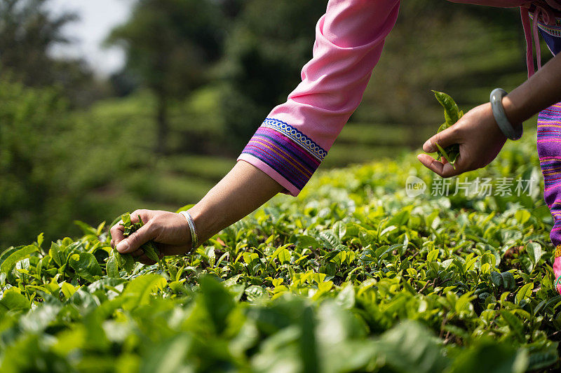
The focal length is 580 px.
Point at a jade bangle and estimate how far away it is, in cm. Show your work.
Location: (502, 115)
Endpoints: (493, 89), (513, 139)
Size in pixels = √((513 − 493)² + (139 − 89)²) = 54 px
True size ≈ 7.4 cm
Distance = focal length × true size / size in pixels = 580 × 7.4 / 54 = 79.5 cm
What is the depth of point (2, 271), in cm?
93.0
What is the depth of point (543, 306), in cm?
81.1
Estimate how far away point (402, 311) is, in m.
0.705
